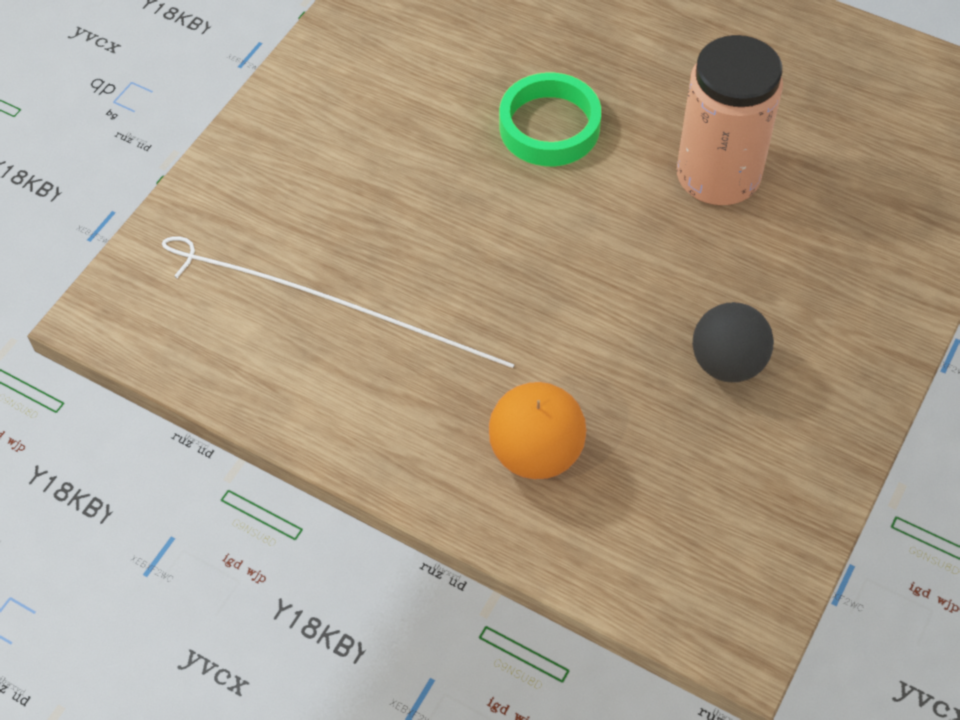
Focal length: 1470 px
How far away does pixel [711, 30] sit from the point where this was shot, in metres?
1.45 m
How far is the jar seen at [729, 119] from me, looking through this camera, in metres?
1.23 m
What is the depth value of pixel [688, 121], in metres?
1.27 m
